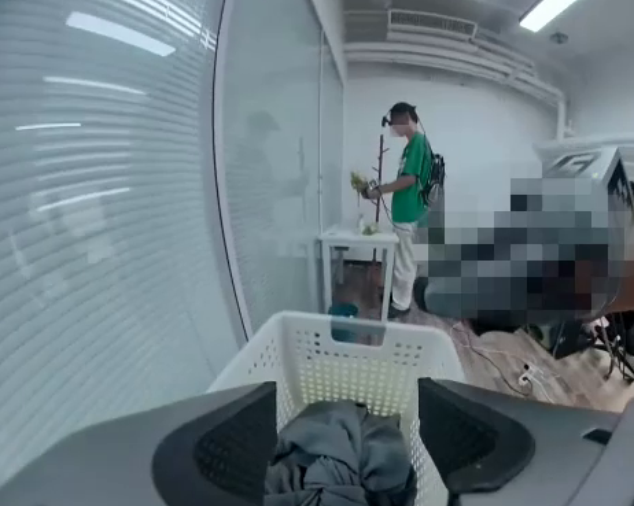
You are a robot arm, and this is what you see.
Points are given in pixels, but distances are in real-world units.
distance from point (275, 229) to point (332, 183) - 124.0 cm.
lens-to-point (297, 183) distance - 112.4 cm.
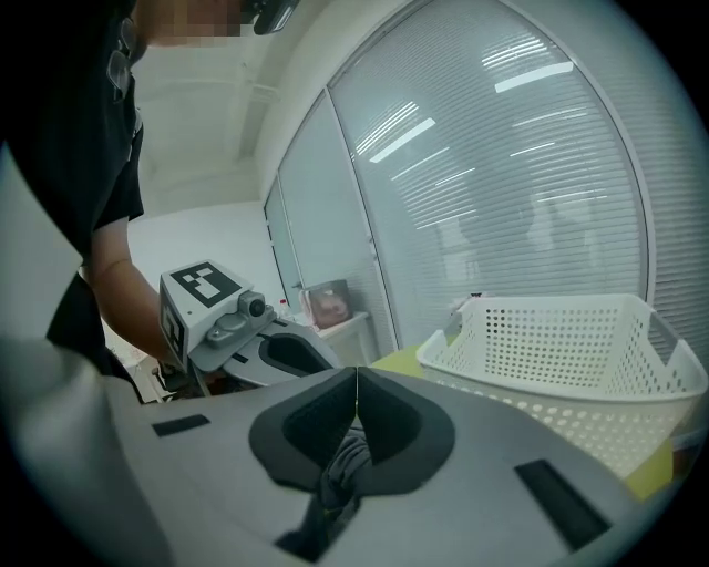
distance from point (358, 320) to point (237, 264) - 216.9 cm.
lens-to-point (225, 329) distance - 11.8 cm.
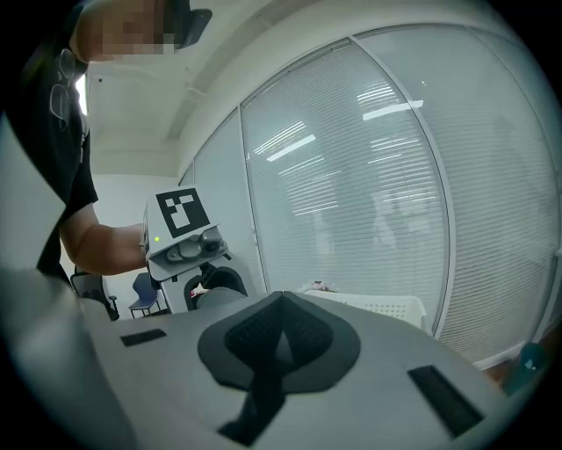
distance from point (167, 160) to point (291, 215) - 291.3 cm.
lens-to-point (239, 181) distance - 100.5 cm.
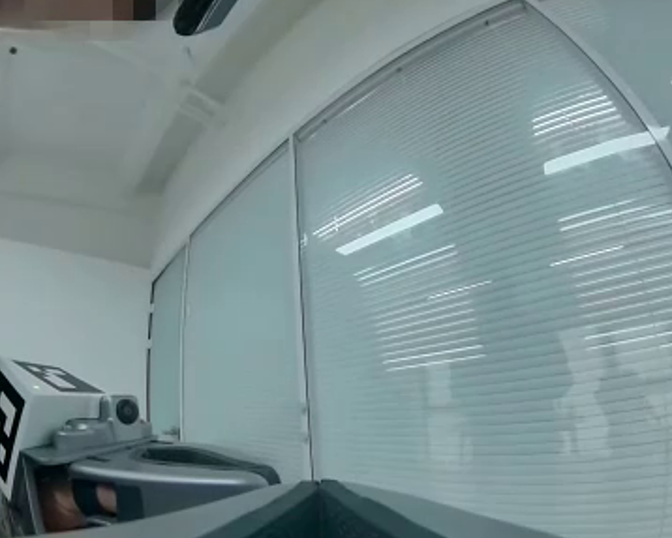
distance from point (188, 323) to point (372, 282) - 128.7 cm.
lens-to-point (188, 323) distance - 158.1 cm.
